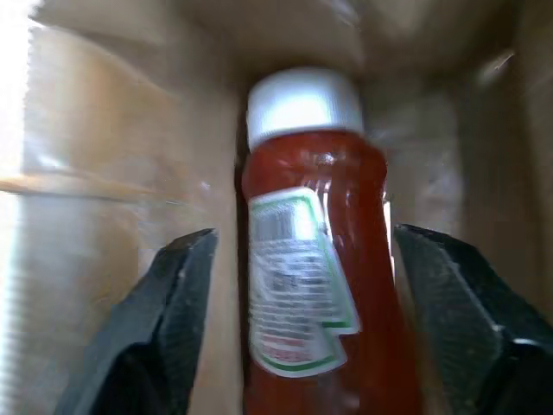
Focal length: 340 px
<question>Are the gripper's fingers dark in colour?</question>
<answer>Yes, they are.</answer>
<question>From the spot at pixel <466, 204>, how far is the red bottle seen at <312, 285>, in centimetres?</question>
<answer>6.9</answer>
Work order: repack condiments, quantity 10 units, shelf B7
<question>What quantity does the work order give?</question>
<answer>10 units</answer>
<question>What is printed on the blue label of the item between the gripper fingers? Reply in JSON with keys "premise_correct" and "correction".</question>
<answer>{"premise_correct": false, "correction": "The label is not blue; it is mostly white with a green border."}</answer>
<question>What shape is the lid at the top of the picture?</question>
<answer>Round, like a short cylinder</answer>
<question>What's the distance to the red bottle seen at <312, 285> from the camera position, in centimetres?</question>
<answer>11.1</answer>
